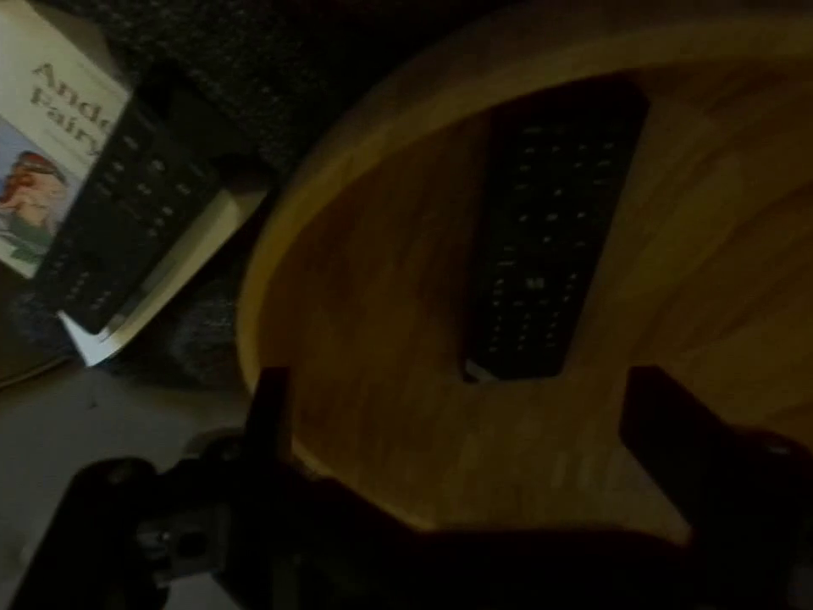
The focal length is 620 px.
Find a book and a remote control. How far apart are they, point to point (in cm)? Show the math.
Book: at (22, 181), depth ≈ 30.0 cm
Remote control: at (549, 229), depth ≈ 25.9 cm
Gap across the image ≈ 24.2 cm
Depth gap = 30.0 − 25.9 = 4.1 cm
Total distance = √(gap across the image² + depth gap²) = √(24.2² + 4.1²) = 24.5 cm
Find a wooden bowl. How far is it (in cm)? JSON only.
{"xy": [375, 339], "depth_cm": 31.0}
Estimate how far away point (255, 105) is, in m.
0.223
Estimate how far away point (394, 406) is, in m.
0.325
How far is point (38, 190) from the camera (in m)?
0.301
